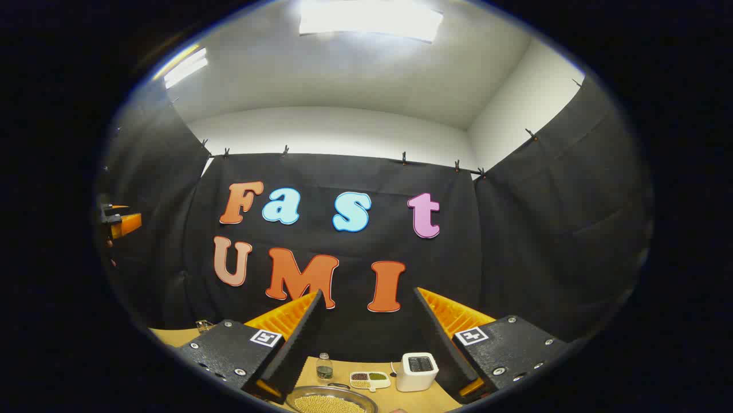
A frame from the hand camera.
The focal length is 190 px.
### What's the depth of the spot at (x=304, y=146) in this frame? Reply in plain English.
Roughly 164.2 cm from the viewpoint.

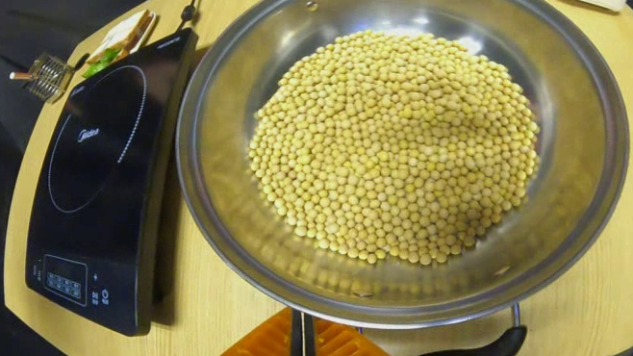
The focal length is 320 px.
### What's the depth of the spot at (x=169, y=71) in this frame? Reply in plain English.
Roughly 26.3 cm from the viewpoint.

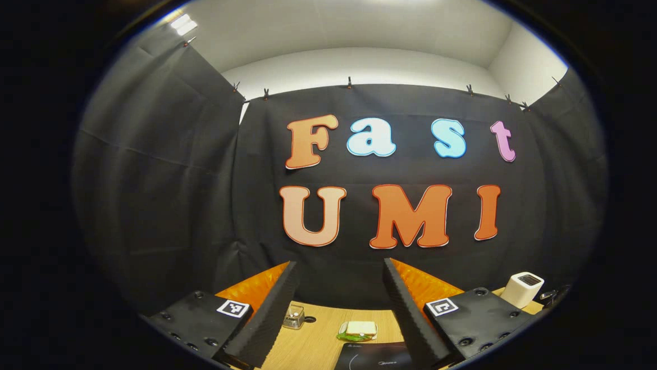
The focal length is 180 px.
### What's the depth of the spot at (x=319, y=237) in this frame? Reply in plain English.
Roughly 74.7 cm from the viewpoint.

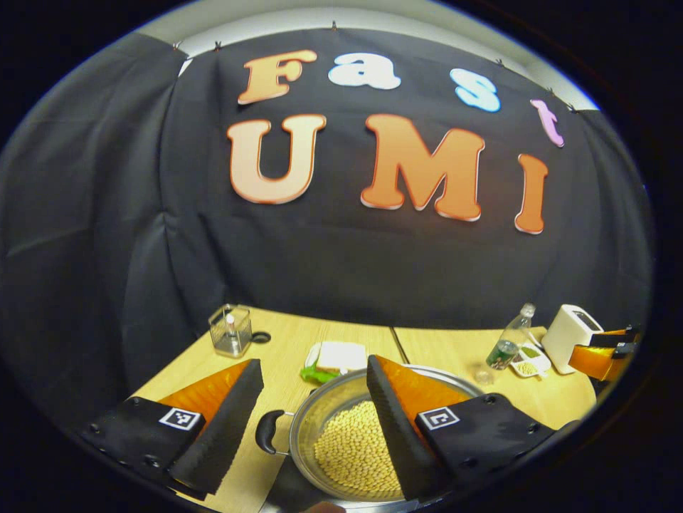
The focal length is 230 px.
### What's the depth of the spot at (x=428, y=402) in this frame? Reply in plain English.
Roughly 7.3 cm from the viewpoint.

